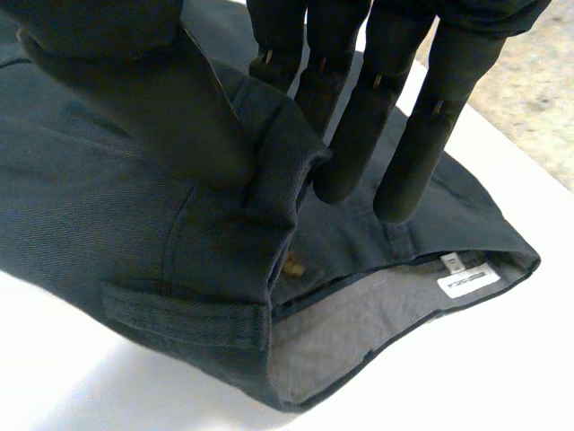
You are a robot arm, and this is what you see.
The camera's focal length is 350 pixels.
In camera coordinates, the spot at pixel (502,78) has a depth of 59.8 centimetres.
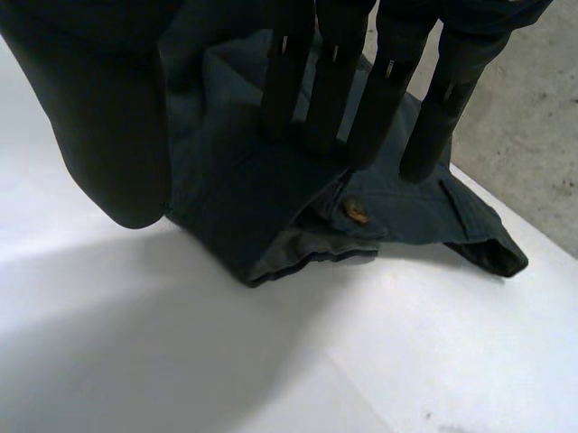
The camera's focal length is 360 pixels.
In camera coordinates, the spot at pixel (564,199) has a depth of 51.5 centimetres.
